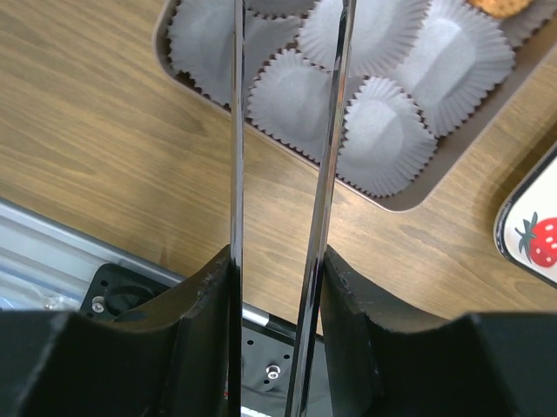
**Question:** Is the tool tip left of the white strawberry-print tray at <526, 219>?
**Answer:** yes

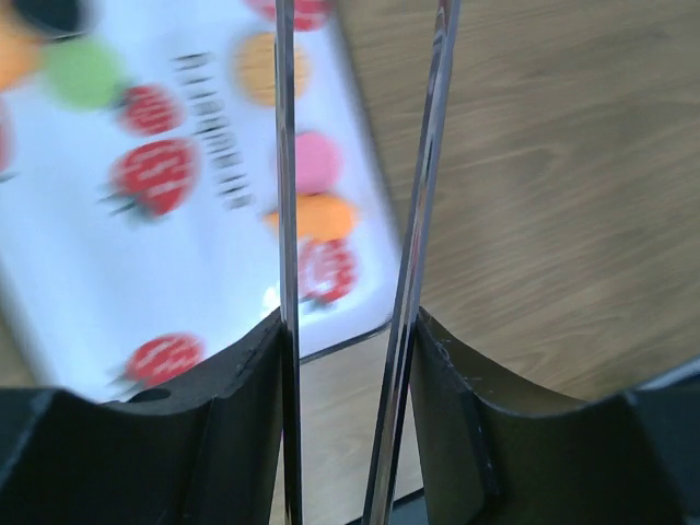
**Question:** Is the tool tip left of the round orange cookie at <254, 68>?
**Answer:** no

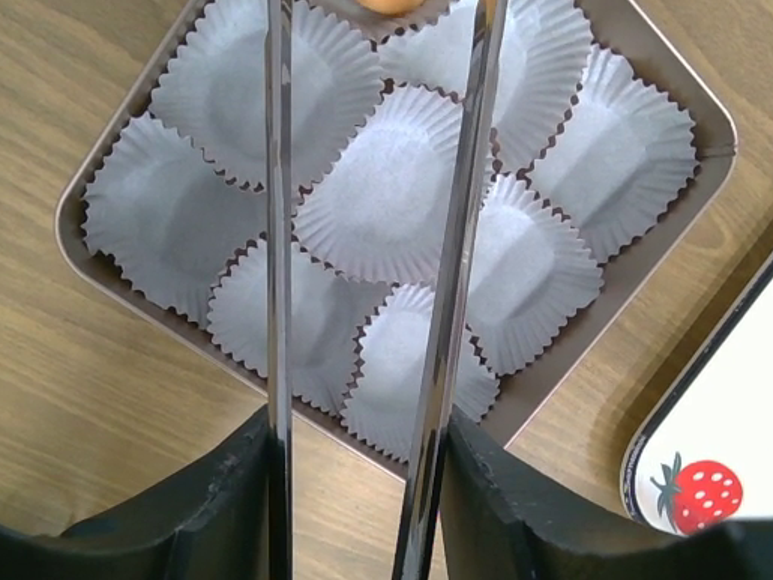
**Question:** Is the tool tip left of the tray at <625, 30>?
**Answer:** yes

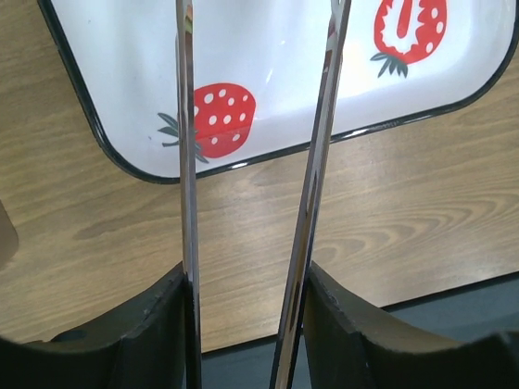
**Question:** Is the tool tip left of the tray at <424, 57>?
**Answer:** yes

